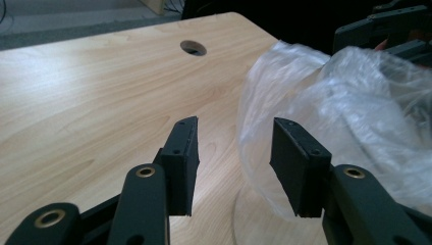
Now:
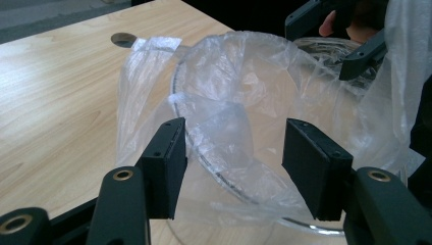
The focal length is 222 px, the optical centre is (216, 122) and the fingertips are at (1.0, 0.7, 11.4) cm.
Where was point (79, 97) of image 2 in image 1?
[150, 99]
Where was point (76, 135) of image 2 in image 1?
[146, 138]
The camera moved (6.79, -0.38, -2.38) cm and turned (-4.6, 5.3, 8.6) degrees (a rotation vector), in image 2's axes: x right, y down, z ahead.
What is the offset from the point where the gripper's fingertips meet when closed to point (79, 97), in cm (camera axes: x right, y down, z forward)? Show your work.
In image 1: (150, 99)
Lens distortion: small
Without the rotation = (150, 99) rotated by (4.6, -5.3, -8.6) degrees = (122, 92)
Shift in x = 122 - 79 = 43 px
Pixels from centre = 122 - 216 = -94 px
Depth = (focal length · move right - pixels from centre · move ahead) / shift = (222 · 6.79 - (-94) · (-2.38)) / 43 = (1507.38 - 223.72) / 43 = 1283.66 / 43 = 29.9 cm
Right of the camera = (x - centre x) · depth / focal length = (79 - 216) · 29.9 / 222 = -18.5 cm
Down from the camera = (y - centre y) · depth / focal length = (97 - 122) · 29.9 / 222 = -3.4 cm
Offset = (right, down, depth) - fingertips = (-18.5, -3.4, 29.9) - (1.0, 0.7, 11.4) = (-19.5, -4.1, 18.5) cm
Would closing now pinch that exact spot? no
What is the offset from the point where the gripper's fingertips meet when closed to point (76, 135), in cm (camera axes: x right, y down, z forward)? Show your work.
In image 1: (146, 138)
Lens distortion: small
Without the rotation = (146, 138) rotated by (4.6, -5.3, -8.6) degrees = (125, 133)
Shift in x = 125 - 76 = 49 px
Pixels from centre = 125 - 216 = -91 px
Depth = (focal length · move right - pixels from centre · move ahead) / shift = (222 · 6.79 - (-91) · (-2.38)) / 49 = (1507.38 - 216.58) / 49 = 1290.8 / 49 = 26.3 cm
Right of the camera = (x - centre x) · depth / focal length = (76 - 216) · 26.3 / 222 = -16.6 cm
Down from the camera = (y - centre y) · depth / focal length = (135 - 122) · 26.3 / 222 = 1.5 cm
Offset = (right, down, depth) - fingertips = (-16.6, 1.5, 26.3) - (1.0, 0.7, 11.4) = (-17.6, 0.8, 14.9) cm
Would closing now pinch that exact spot? no
